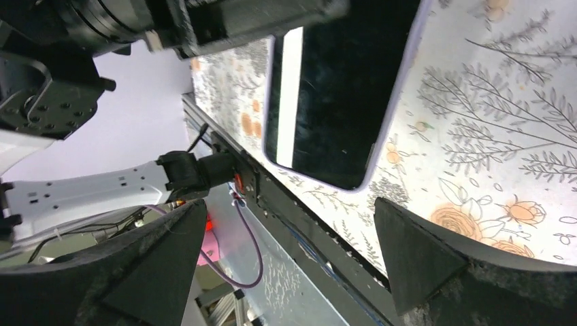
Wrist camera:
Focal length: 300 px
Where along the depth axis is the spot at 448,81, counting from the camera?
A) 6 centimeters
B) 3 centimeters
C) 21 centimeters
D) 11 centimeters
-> C) 21 centimeters
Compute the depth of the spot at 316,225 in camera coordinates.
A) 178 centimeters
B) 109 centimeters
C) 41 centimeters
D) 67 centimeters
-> C) 41 centimeters
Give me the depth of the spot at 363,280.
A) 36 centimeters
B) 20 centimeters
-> A) 36 centimeters
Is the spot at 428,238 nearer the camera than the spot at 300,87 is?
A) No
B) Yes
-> B) Yes
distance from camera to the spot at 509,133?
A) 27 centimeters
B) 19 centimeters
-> B) 19 centimeters
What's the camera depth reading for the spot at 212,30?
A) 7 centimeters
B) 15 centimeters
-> B) 15 centimeters
